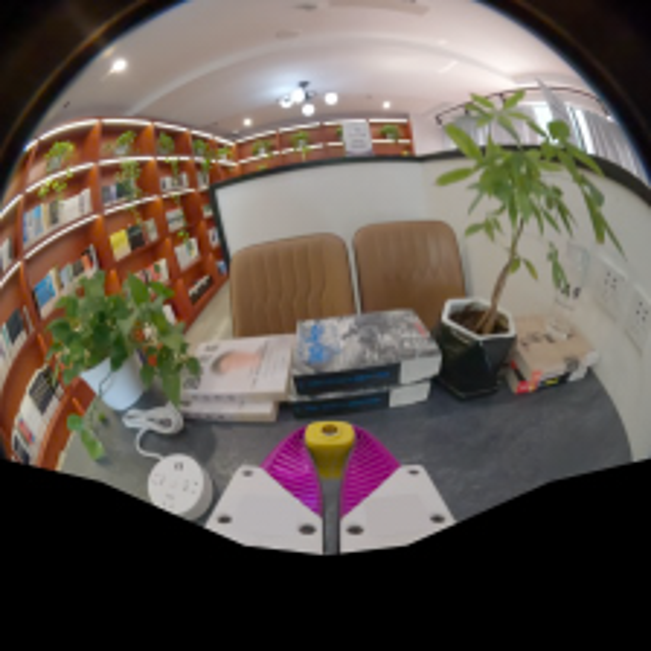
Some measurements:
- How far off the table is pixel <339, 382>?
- 6.3 centimeters
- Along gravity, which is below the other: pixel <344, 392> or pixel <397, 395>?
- Pixel <397, 395>
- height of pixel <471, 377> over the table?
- 4.6 centimeters
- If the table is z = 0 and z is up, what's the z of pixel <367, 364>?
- 8.4 centimeters
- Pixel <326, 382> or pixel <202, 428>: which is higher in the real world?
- Pixel <326, 382>
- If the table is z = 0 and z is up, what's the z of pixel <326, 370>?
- 8.5 centimeters
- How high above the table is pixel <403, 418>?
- 0.0 centimeters
